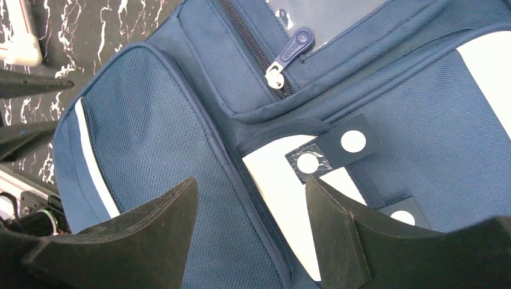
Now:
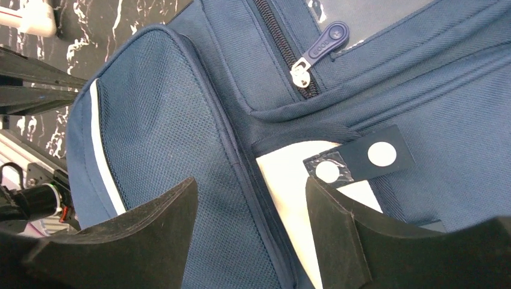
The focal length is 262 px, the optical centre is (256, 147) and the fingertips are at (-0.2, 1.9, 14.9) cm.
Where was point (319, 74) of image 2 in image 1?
[292, 76]
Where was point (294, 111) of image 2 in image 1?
[273, 110]
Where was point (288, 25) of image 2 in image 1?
[259, 34]
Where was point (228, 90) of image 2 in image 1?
[210, 97]
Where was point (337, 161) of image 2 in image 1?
[315, 152]
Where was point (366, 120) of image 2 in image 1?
[337, 112]
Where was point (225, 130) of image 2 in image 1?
[212, 134]
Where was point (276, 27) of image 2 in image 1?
[249, 36]
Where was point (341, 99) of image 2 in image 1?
[314, 96]
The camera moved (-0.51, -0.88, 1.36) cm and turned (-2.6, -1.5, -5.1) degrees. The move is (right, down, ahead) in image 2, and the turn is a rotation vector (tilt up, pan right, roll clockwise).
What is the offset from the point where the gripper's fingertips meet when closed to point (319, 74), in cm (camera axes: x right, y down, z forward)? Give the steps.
In image 1: (292, 76)
Lens distortion: small
Corrected for the turn = (292, 76) rotated by (2.6, 1.5, 5.1) degrees = (306, 67)
Parallax in x = 306 - 319 = -13 px
Pixels from centre = 306 - 256 = 50 px
Depth = (focal length × move right - pixels from centre × move ahead) / parallax = (262 × (-0.51) - 50 × 1.36) / (-13) = (-133.62 - 68) / (-13) = -201.62 / (-13) = 15.5 cm
Right of the camera = (x - centre x) × depth / focal length = (319 - 256) × 15.5 / 262 = 3.7 cm
Down from the camera = (y - centre y) × depth / focal length = (74 - 147) × 15.5 / 262 = -4.3 cm
From the fingertips = (right, down, depth) - fingertips = (3.7, -4.3, 15.5) - (-0.2, 1.9, 14.9) = (3.9, -6.2, 0.6) cm
Between the fingers? no
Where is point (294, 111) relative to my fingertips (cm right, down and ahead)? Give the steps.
In image 1: (273, 110)
Lens distortion: small
Corrected for the turn = (273, 110) rotated by (2.6, 1.5, 5.1) degrees = (284, 100)
Parallax in y = 100 - 111 = -11 px
Pixels from centre = 100 - 147 = -47 px
Depth = (focal length × move down - pixels from centre × move ahead) / parallax = (262 × (-0.88) - (-47) × 1.36) / (-11) = (-230.56 - (-63.92)) / (-11) = -166.64 / (-11) = 15.1 cm
Right of the camera = (x - centre x) × depth / focal length = (294 - 256) × 15.1 / 262 = 2.2 cm
Down from the camera = (y - centre y) × depth / focal length = (111 - 147) × 15.1 / 262 = -2.1 cm
From the fingertips = (right, down, depth) - fingertips = (2.2, -2.1, 15.1) - (-0.2, 1.9, 14.9) = (2.4, -4.0, 0.2) cm
Between the fingers? no
